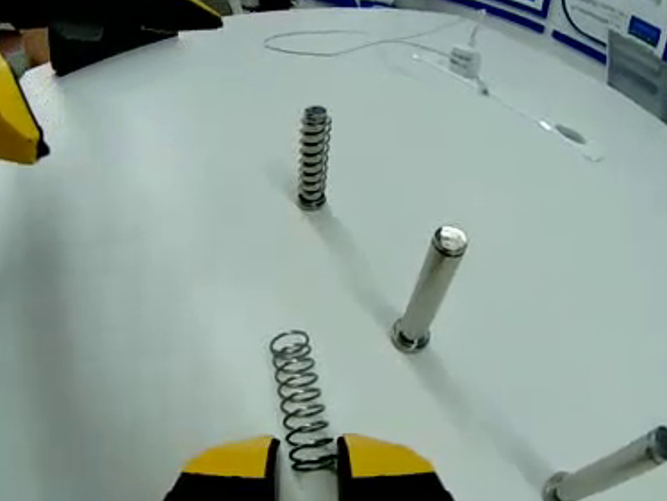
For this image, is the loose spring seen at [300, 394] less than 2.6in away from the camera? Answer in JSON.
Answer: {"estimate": false}
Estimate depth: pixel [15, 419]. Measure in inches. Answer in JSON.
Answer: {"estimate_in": 4.1}
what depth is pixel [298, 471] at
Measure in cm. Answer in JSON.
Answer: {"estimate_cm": 11.3}
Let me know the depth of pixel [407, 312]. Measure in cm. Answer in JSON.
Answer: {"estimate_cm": 14.4}
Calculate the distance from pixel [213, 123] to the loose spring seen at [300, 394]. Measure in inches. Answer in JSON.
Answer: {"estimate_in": 9.3}
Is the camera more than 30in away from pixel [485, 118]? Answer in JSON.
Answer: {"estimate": false}
